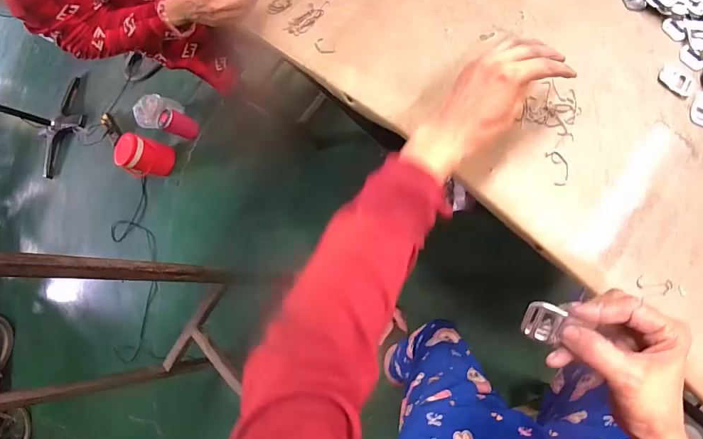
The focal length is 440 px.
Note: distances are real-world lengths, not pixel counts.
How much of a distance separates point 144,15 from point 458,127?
1.655 feet

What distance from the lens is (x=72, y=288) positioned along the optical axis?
199.9 centimetres

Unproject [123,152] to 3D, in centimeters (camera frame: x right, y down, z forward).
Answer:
(-86.8, -28.7, 149.1)

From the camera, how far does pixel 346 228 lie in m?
0.333

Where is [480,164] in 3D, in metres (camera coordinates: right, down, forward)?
(0.127, -0.058, 0.425)

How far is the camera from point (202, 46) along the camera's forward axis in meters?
0.746

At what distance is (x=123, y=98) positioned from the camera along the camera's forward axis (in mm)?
1930

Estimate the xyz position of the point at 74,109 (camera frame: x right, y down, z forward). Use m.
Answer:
(-1.674, -0.731, 2.181)

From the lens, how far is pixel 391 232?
332 mm

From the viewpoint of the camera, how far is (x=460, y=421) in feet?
1.663

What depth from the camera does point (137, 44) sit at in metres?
0.582

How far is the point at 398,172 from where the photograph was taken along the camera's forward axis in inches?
13.42

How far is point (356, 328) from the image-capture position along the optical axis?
31.9 centimetres

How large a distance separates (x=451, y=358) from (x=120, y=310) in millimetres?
1587
